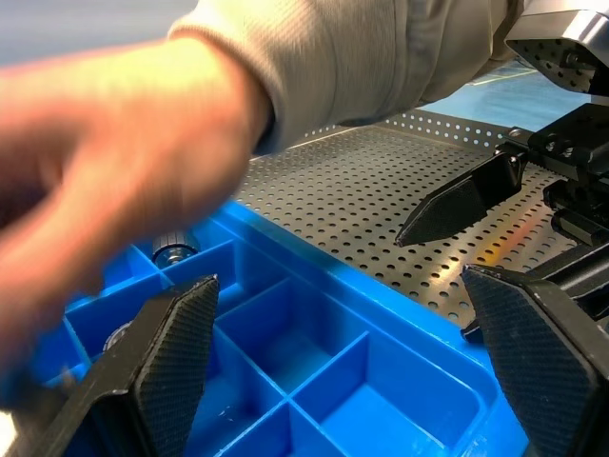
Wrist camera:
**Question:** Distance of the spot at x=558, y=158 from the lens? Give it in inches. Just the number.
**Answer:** 6.3

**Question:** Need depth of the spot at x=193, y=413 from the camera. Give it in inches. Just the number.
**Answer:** 3.2

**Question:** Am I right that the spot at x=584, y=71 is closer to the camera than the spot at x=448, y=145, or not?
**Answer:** yes

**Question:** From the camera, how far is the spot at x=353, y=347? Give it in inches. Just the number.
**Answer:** 7.5

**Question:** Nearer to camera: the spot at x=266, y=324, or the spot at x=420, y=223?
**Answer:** spot at x=420, y=223

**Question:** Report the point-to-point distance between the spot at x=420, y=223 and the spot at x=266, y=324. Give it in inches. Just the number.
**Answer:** 4.4

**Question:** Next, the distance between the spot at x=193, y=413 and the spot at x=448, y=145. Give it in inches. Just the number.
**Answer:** 23.2

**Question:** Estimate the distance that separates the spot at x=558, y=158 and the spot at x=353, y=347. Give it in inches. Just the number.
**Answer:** 5.0

